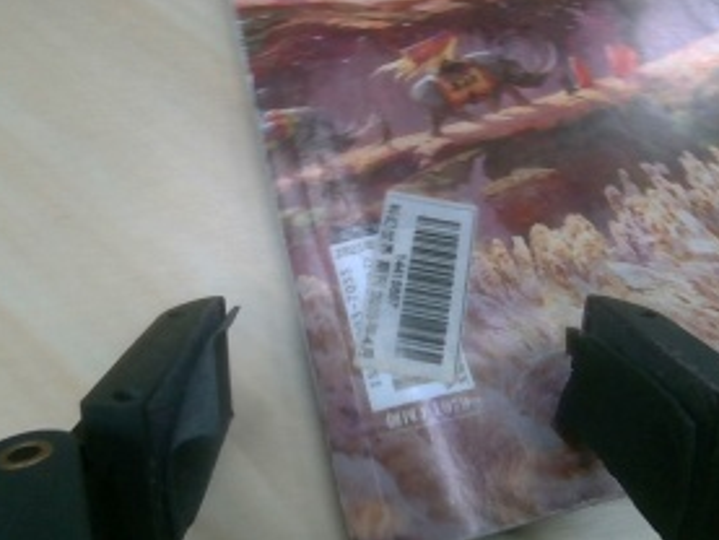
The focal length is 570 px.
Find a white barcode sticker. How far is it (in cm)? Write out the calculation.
Position in the image: (408, 346)
Endpoints: (372, 279), (462, 294)
Size in the image = sqrt((462 - 372)**2 + (294 - 279)**2) = 91 px
True size ~ 2.1 cm
Distance from the camera = focal length * true size / size in the image = 570 * 2.1 / 91 = 13.2 cm
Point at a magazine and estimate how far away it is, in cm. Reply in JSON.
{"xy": [546, 144], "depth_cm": 14.4}
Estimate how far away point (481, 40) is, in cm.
15.5
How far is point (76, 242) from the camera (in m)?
0.14
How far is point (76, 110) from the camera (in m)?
0.16
